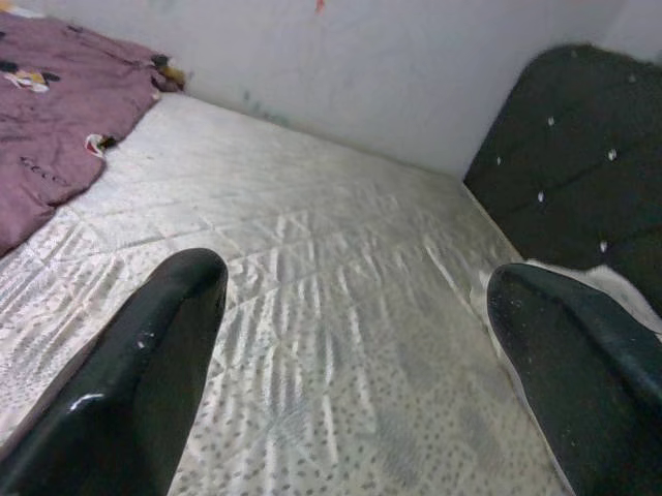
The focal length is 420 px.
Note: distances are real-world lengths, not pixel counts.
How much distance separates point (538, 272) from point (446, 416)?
0.591 meters

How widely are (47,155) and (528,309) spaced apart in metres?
0.906

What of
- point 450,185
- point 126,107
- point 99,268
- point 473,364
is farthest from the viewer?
point 450,185

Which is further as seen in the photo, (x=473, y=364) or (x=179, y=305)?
(x=473, y=364)

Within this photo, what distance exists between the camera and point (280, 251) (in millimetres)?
808

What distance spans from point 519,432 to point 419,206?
72.0cm

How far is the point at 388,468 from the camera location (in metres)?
0.514

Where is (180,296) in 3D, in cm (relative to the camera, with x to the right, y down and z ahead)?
(-2.8, 0.9, 7.6)

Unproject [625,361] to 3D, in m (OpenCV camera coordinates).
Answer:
(0.043, 0.017, 0.063)

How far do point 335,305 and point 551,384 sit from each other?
662 mm

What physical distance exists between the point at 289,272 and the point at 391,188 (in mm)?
606

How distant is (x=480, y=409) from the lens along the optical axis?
657 millimetres

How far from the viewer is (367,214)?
107.8 centimetres

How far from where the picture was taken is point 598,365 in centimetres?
6.6

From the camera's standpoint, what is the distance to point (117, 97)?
1.064 meters

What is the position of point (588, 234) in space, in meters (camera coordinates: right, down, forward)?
(0.596, -0.034, 0.995)

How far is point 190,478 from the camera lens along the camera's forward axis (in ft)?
1.402

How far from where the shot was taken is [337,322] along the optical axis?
0.699 metres

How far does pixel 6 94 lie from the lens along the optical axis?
88.6 cm

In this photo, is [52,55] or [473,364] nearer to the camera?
[473,364]

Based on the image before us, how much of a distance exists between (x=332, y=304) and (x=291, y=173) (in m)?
0.497

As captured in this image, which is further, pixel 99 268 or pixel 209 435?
pixel 99 268

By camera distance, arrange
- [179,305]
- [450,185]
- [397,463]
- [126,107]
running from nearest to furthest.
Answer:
[179,305]
[397,463]
[126,107]
[450,185]
